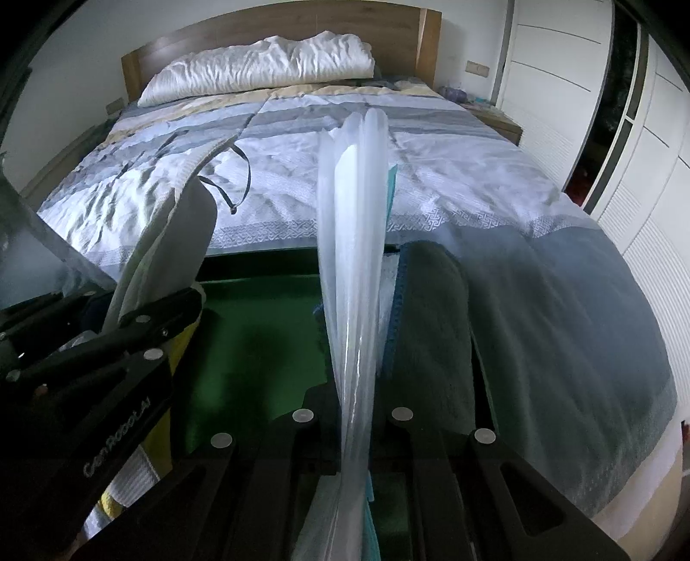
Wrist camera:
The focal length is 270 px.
- line length the point at [444, 375] to the dark towel at [432, 329]: 25 millimetres
- closer to viewer the point at [444, 375] vs the tray at [259, 329]: the point at [444, 375]
- additional distance the dark towel at [432, 329] beyond the point at [372, 158]: 27 millimetres
- the point at [371, 85] depth (from camera): 822 millimetres
- the point at [288, 92] depth: 750 millimetres
